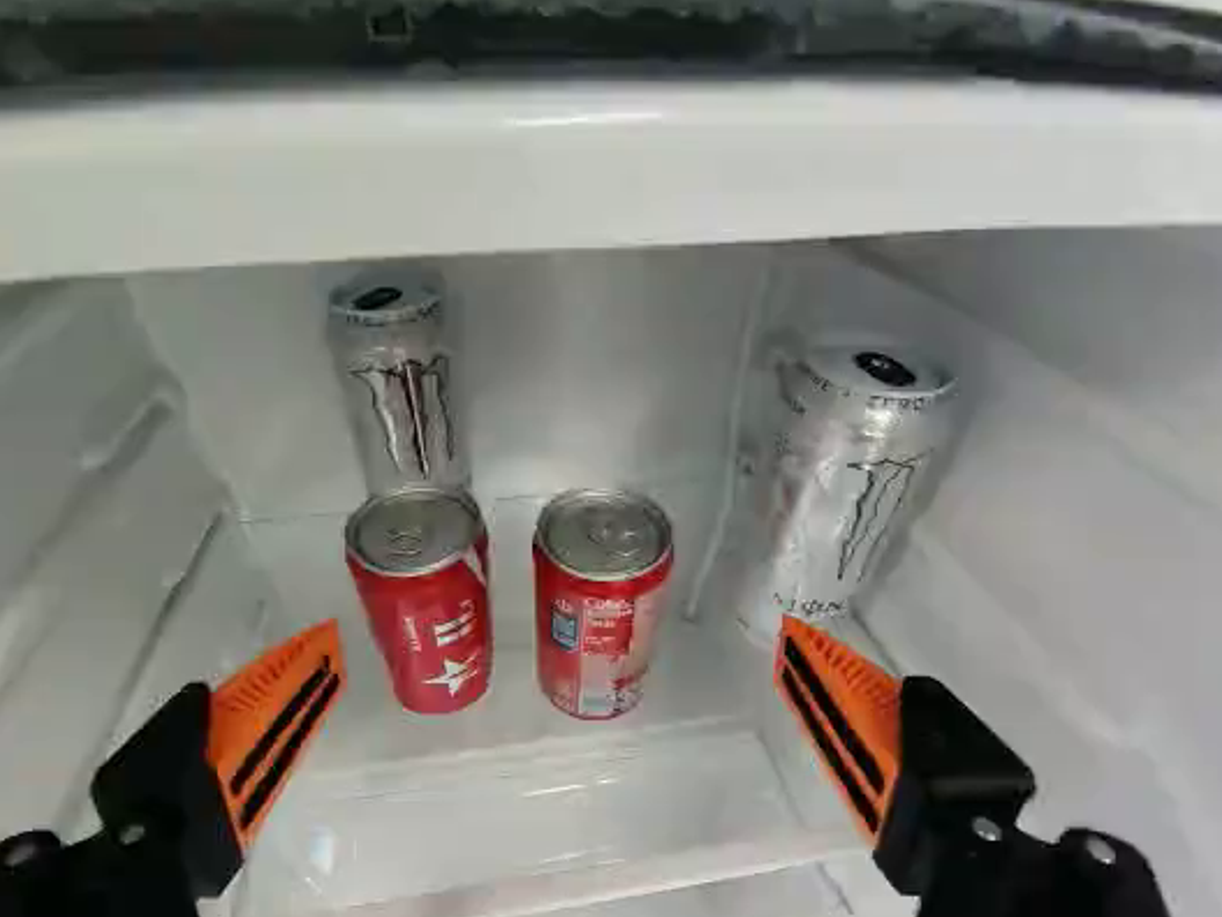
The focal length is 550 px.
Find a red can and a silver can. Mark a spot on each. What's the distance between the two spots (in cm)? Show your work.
Red can: at (417, 540), depth ≈ 21.6 cm
Silver can: at (385, 320), depth ≈ 25.4 cm
Offset in the image plane ≈ 10.3 cm
Depth offset = 25.4 − 21.6 = 3.8 cm
Straight-line distance = √(offset in the image plane² + depth offset²) = √(10.3² + 3.8²) = 11.0 cm
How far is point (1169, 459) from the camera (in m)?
0.16
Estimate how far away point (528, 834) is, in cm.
39.4
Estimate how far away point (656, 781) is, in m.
0.42
